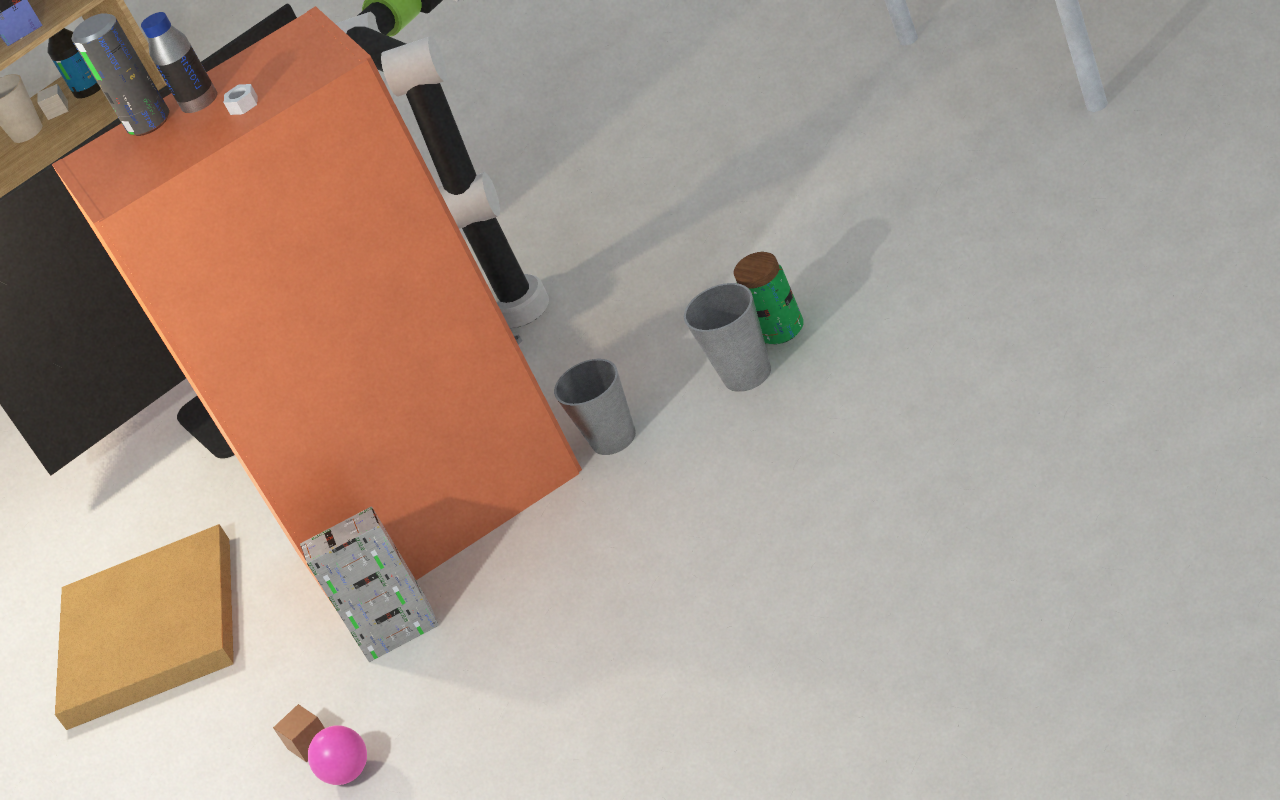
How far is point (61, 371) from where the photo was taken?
3.183m

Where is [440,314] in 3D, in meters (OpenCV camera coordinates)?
(-0.233, -0.100, 2.794)

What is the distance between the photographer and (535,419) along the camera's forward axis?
2.923 metres

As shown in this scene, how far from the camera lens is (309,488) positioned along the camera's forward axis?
2819mm

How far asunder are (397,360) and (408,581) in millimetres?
262

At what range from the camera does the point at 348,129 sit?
8.640 feet

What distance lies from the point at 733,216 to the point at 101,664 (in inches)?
40.71

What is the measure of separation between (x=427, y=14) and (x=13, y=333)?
3.868 feet

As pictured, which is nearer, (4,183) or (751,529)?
(751,529)

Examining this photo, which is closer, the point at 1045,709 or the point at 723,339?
the point at 1045,709

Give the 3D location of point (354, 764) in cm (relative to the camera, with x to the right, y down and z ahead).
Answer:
(-32.1, 41.0, 269.1)

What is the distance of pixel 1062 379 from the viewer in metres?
2.802

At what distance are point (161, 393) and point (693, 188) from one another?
2.598 ft

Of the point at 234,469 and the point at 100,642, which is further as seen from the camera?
the point at 234,469

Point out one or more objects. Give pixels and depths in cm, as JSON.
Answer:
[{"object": "cube", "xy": [298, 730], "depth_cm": 275.9}, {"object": "jar", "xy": [770, 296], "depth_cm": 298.7}]

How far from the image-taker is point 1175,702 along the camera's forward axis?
2.387 meters

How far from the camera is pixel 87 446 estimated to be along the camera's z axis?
3.246 metres

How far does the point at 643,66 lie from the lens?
3.671m
